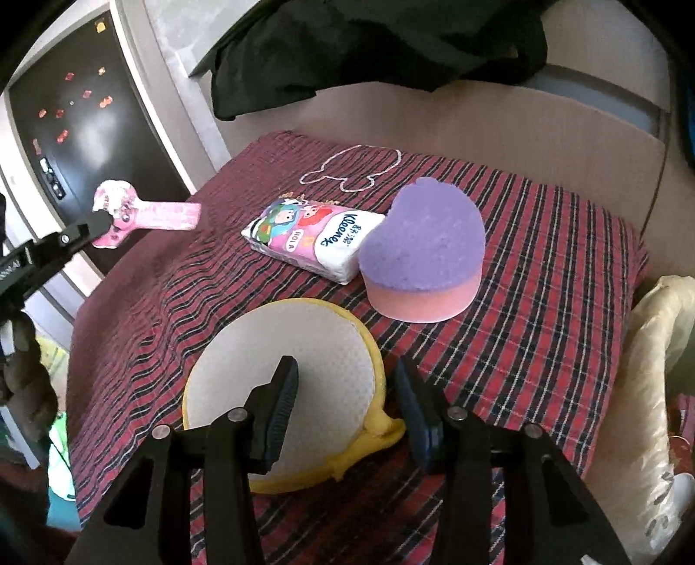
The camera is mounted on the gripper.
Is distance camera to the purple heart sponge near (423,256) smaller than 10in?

yes

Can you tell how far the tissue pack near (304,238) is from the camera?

6.8in

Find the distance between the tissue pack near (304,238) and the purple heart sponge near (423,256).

3.2in

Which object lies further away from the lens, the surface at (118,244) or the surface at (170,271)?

the surface at (170,271)

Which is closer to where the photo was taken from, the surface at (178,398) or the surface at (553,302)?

the surface at (553,302)

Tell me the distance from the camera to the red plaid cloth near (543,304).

4.8in

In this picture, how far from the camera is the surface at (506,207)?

7.2in

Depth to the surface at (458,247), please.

5.0in

